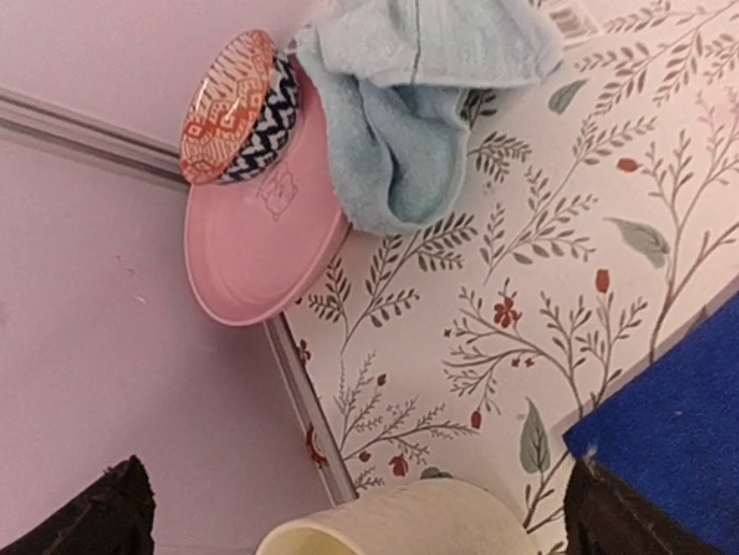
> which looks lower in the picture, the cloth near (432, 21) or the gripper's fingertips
the gripper's fingertips
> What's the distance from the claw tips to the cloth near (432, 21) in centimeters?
approximately 20.6 cm
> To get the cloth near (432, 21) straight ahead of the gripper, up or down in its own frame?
up
